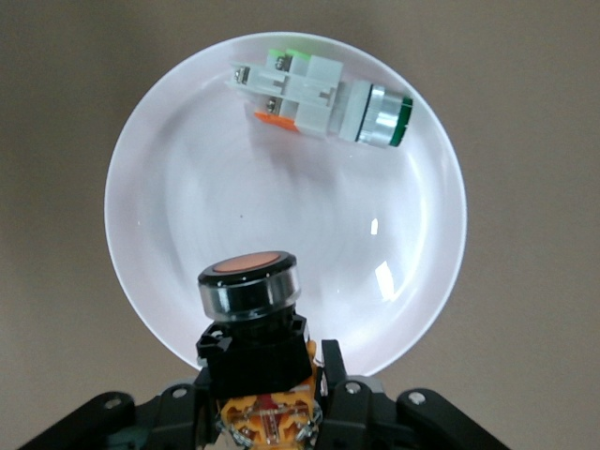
1. How far does the spot at (177, 111) lie from the point of view of this shot? (in cm) Format: JSON
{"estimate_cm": 19.0}
2. Is the camera closer to the pink plate located at (188, 187) than to the spot at (37, 389)? Format: JSON
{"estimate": true}
3. How far is the orange switch located at (251, 314) from me, looking through this camera? (in cm) Format: JSON
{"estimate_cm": 11.4}
4. Given the spot at (382, 326) and the spot at (277, 110), return the one farther from the camera. Format: JSON
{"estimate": "spot at (382, 326)"}
5. How far is the spot at (409, 100) from me, looking through this camera? (in cm) Format: JSON
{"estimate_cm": 15.9}
6. how far the spot at (177, 111) from the spot at (277, 110)
(in cm) Format: JSON
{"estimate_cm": 6.4}
